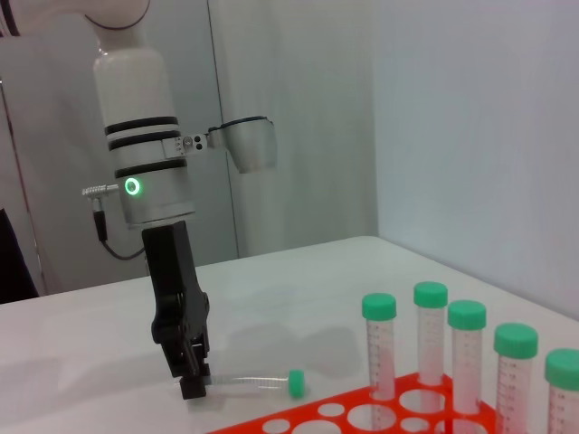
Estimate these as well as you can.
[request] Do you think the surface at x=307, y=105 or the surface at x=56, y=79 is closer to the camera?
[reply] Closer: the surface at x=307, y=105
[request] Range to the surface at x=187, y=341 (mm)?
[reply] That's 429 mm.
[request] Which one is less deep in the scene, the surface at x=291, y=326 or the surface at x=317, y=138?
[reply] That's the surface at x=291, y=326.
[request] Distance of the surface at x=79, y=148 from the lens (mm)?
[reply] The surface at x=79, y=148 sits about 1891 mm away.
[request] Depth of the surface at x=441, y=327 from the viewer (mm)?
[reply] It's 371 mm away.
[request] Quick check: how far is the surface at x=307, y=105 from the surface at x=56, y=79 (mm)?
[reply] Straight line: 1030 mm.
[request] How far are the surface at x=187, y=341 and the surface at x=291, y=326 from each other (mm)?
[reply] About 196 mm, straight-line.
